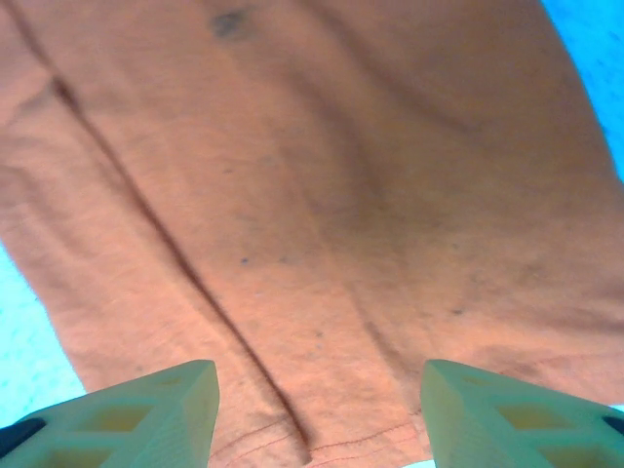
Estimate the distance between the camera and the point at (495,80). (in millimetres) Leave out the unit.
131

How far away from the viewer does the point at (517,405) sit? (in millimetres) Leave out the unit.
70

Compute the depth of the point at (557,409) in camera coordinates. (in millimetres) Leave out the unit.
66

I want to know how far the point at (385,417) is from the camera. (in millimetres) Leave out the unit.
161

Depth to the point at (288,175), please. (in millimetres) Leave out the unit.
155

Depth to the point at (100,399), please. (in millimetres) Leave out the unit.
71

